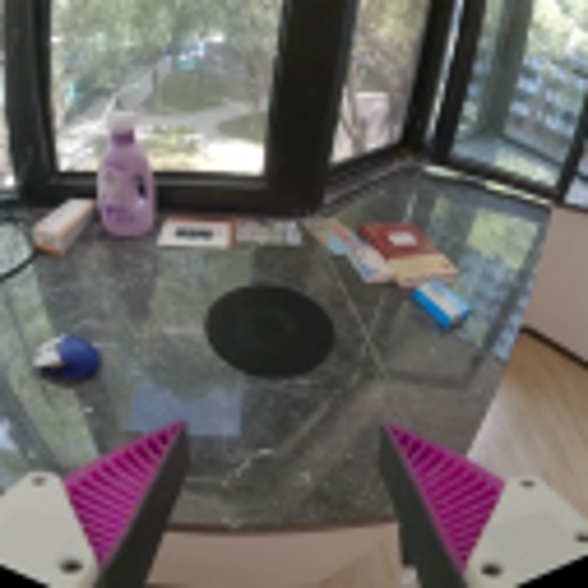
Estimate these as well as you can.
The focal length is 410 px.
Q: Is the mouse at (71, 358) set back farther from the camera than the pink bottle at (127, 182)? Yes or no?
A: No.
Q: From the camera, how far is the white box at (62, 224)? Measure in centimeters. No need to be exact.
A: Approximately 75 cm.
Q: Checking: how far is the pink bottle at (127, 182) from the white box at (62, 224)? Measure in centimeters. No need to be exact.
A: Around 17 cm.
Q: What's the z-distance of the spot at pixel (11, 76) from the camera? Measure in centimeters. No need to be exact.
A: Approximately 62 cm.
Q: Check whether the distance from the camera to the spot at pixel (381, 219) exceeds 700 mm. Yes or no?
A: Yes.
